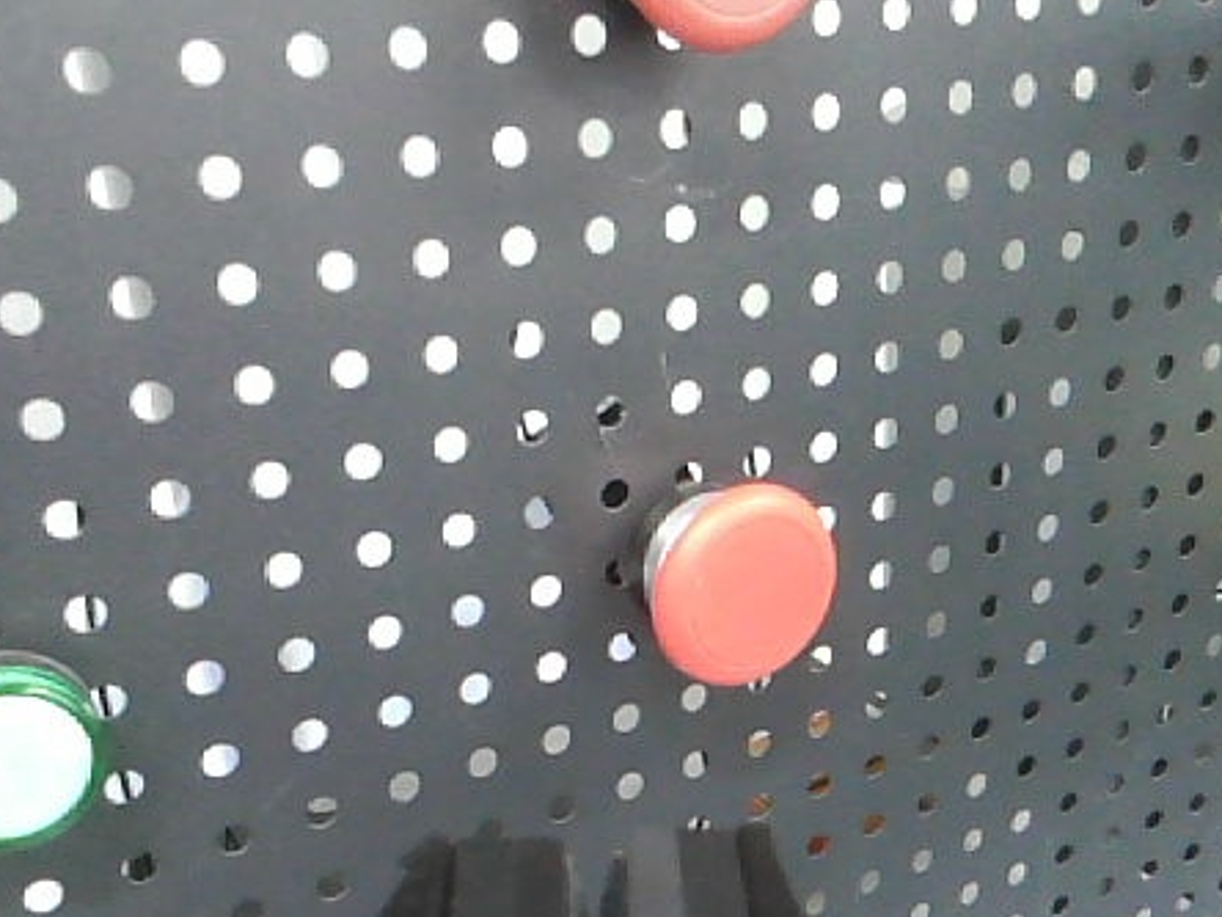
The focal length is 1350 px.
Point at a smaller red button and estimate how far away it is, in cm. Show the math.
Position in the image: (738, 582)
Edges: (719, 488), (766, 677)
Span in pixels = √((766 − 719)² + (677 − 488)²) = 195 px
Actual span ≈ 3.8 cm
Depth = focal length × actual span ÷ span in pixels = 1350 × 3.8 ÷ 195 = 26.3 cm
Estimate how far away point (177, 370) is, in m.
0.213
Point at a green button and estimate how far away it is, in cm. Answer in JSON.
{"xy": [4, 758], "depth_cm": 20.7}
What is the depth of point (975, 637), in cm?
30.9
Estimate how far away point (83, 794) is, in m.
0.215
